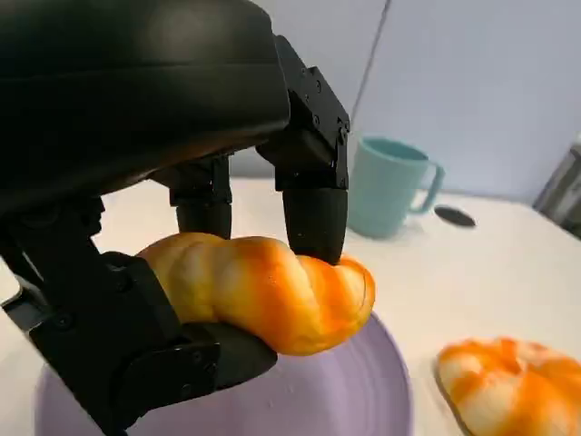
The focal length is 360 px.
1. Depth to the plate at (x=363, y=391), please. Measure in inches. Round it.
Around 8 in.
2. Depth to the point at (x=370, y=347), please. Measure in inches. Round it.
Around 9 in.
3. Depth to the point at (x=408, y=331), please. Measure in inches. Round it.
Around 11 in.
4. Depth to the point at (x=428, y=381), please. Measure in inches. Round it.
Around 9 in.
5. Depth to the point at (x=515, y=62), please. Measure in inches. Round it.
Around 17 in.
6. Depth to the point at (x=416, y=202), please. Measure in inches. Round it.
Around 19 in.
